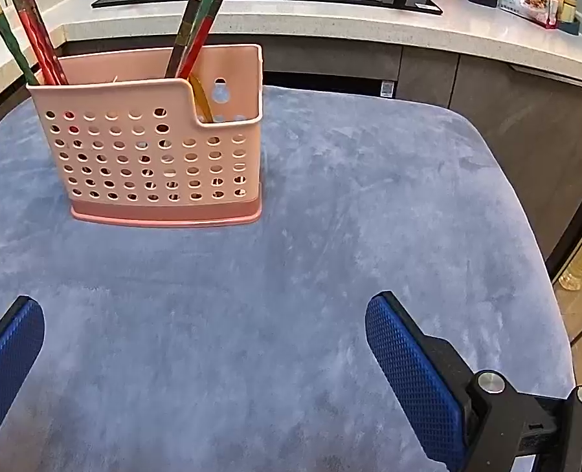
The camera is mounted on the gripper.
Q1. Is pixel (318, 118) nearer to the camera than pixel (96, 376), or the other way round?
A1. Out of pixel (96, 376) and pixel (318, 118), closest to the camera is pixel (96, 376).

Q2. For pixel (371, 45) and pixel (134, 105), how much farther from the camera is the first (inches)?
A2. Pixel (371, 45) is farther from the camera than pixel (134, 105) by 15.9 inches.

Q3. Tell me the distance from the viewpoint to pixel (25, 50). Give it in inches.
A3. Pixel (25, 50) appears at a camera distance of 20.7 inches.

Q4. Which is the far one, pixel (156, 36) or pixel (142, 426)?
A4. When pixel (156, 36) and pixel (142, 426) are compared by camera distance, the farther is pixel (156, 36).

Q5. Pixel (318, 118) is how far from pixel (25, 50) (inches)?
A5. As the crow flies, pixel (25, 50) to pixel (318, 118) is 20.3 inches.

